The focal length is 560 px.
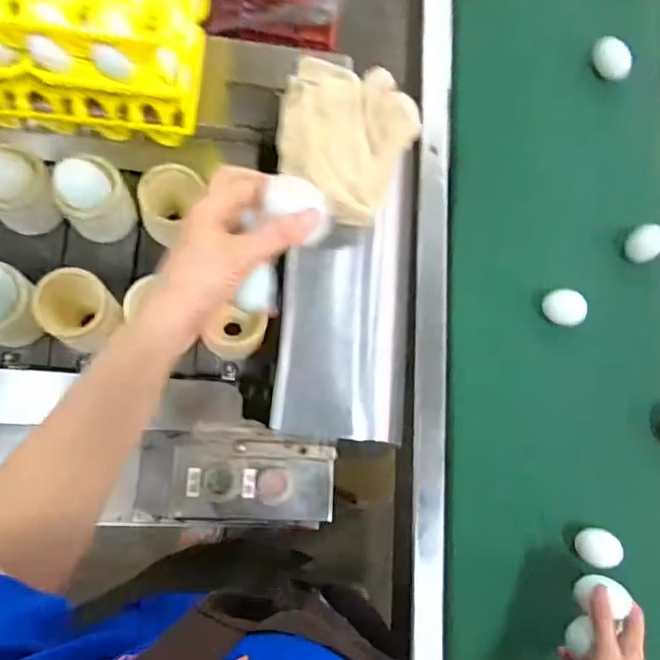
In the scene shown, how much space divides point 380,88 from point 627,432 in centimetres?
51.3

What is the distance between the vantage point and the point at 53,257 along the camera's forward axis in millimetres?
592

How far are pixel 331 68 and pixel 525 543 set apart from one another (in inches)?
22.42

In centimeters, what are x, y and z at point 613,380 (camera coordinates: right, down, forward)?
(38.8, 7.1, 72.8)

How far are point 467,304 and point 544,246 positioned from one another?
138mm

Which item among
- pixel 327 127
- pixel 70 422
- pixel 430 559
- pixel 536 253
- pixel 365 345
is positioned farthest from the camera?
pixel 536 253

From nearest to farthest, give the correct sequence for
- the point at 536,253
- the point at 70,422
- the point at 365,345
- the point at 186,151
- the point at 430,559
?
1. the point at 70,422
2. the point at 365,345
3. the point at 430,559
4. the point at 186,151
5. the point at 536,253

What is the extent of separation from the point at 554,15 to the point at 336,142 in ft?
2.058

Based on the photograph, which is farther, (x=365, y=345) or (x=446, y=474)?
(x=446, y=474)

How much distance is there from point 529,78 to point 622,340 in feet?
1.382

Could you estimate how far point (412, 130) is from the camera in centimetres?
55.3

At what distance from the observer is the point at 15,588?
305 millimetres

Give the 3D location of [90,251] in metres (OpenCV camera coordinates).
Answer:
(-0.230, -0.070, 0.601)

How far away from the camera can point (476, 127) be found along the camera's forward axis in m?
0.877

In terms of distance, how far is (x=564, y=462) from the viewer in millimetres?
747

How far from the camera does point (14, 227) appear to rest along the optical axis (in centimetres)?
57.1

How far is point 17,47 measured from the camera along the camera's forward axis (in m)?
0.512

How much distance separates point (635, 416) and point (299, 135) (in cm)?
54.3

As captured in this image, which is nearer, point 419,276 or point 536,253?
point 419,276

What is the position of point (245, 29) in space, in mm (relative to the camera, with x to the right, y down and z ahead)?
(-97, -365, 787)

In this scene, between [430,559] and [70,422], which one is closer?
[70,422]

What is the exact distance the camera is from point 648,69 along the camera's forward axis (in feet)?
2.737

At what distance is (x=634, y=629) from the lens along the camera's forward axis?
20.74 inches
